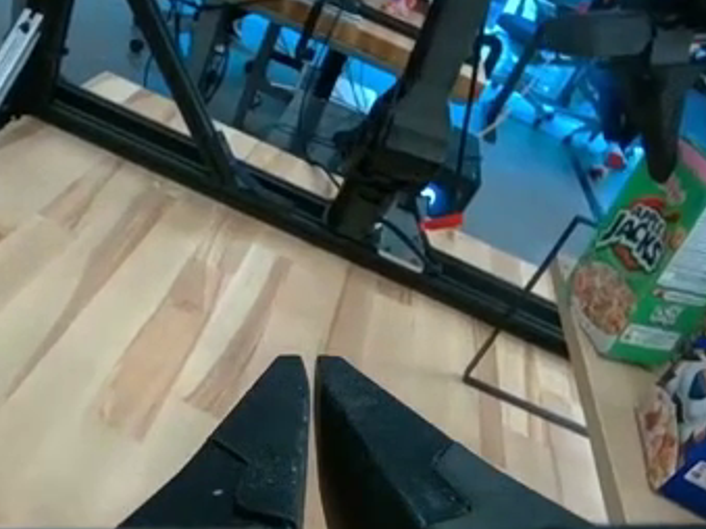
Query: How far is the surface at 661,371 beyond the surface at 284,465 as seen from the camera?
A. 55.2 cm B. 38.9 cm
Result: B
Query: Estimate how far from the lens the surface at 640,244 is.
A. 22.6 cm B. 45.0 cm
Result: B
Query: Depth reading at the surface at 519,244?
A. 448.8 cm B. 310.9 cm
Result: B
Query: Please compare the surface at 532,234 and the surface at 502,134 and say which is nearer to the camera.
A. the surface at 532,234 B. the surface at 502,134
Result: A
